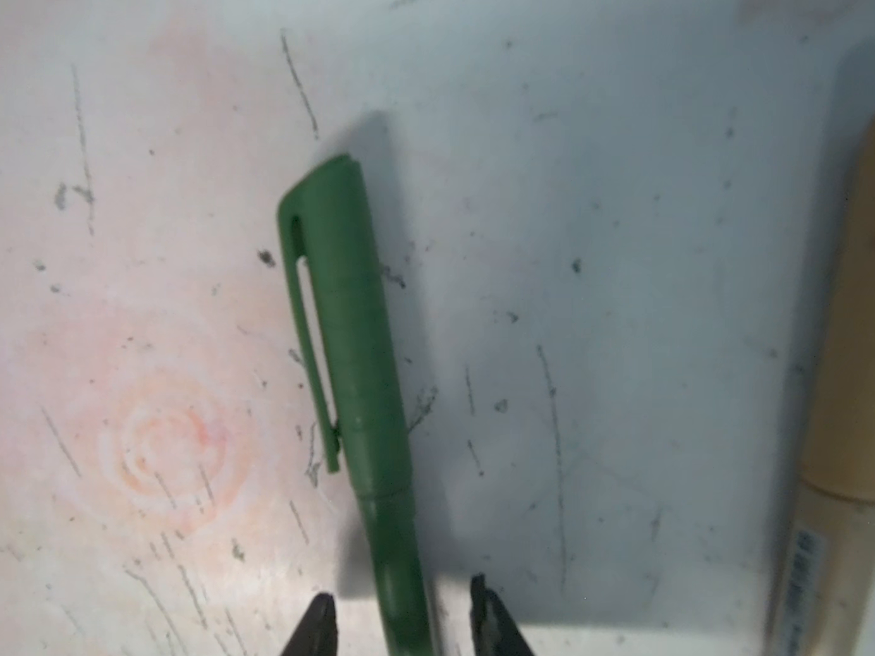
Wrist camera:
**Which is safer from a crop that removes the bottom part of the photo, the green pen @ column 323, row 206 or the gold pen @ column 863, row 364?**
the green pen

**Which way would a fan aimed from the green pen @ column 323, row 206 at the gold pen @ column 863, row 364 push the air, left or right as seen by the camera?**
right

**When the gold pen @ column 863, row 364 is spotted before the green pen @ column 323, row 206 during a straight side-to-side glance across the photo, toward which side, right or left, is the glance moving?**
left

